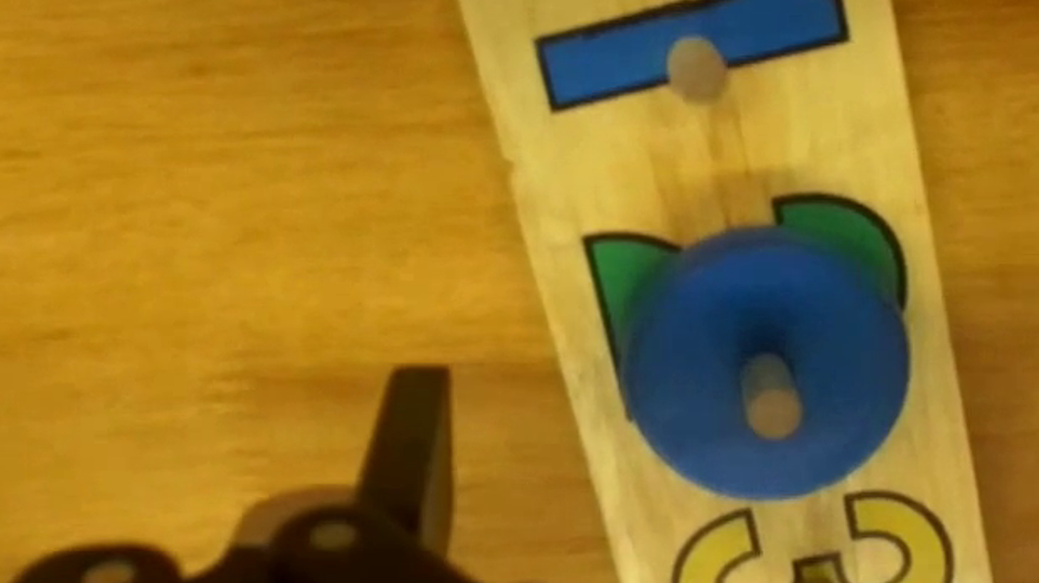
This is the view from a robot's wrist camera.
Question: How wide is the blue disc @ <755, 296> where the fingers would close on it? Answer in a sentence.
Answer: From the image, the width of the blue disc @ <755, 296> is estimated at 3.9 centimetres.

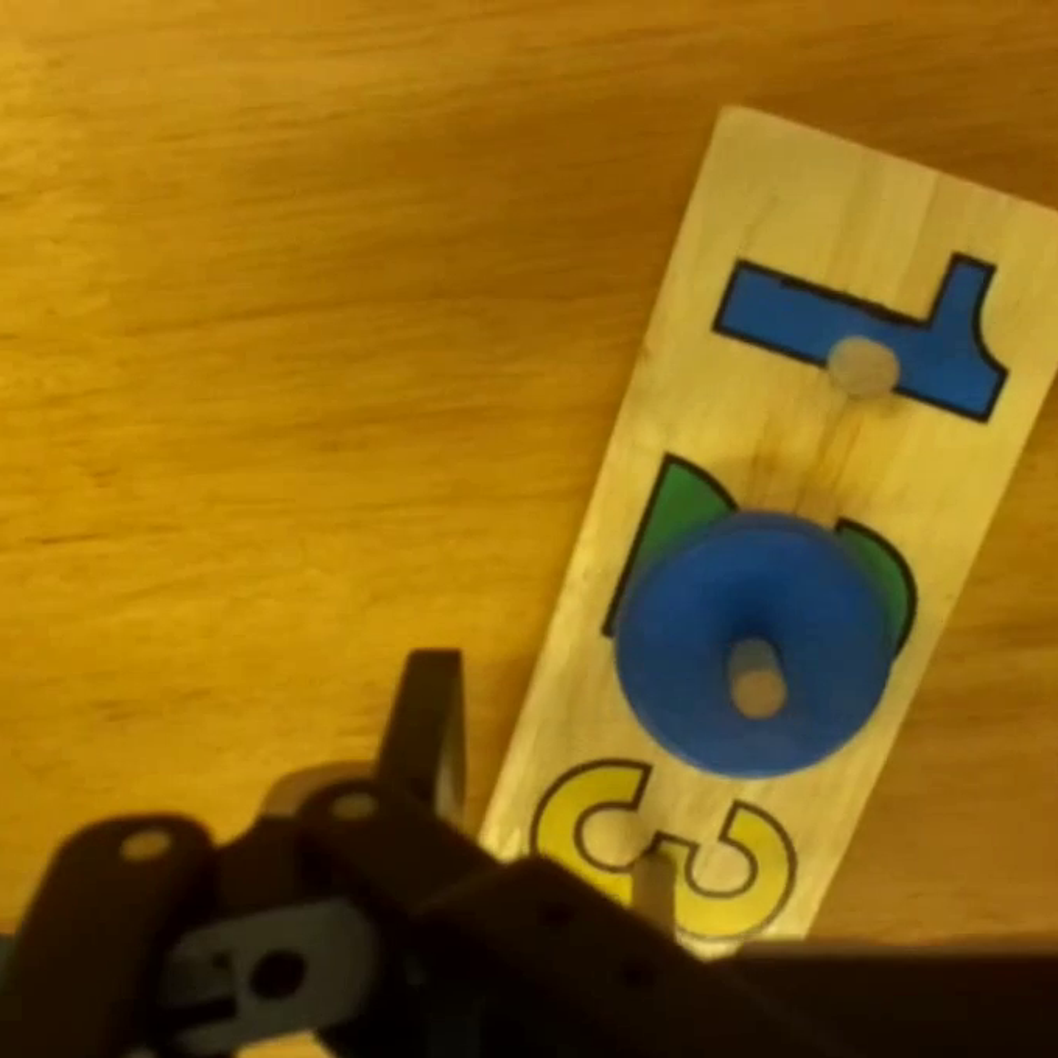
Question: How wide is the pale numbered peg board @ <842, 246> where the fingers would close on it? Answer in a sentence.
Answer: From the image, the width of the pale numbered peg board @ <842, 246> is estimated at 5.7 centimetres.

